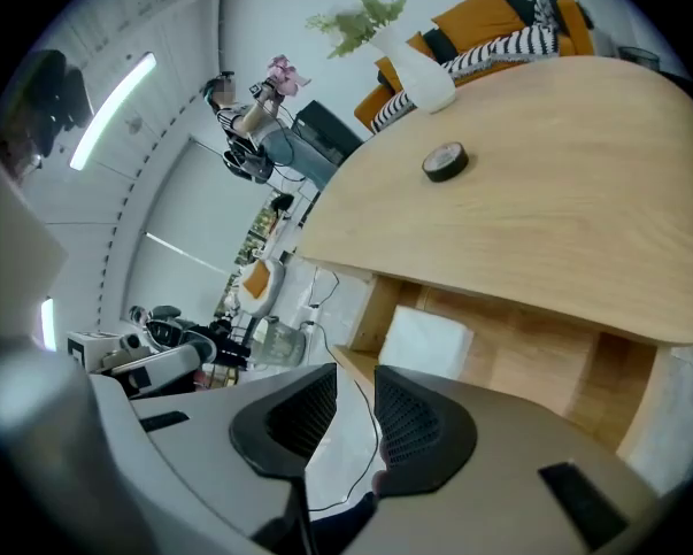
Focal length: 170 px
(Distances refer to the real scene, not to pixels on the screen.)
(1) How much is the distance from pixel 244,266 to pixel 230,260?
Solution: I get 0.25 m.
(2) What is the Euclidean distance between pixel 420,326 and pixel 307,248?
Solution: Around 0.39 m, point to point.
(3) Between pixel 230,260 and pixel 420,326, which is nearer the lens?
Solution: I'd say pixel 420,326.
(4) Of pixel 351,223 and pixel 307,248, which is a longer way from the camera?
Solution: Pixel 307,248 is the farther one.
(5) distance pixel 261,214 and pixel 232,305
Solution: approx 1.60 m
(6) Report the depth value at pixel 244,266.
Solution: Looks like 2.78 m.
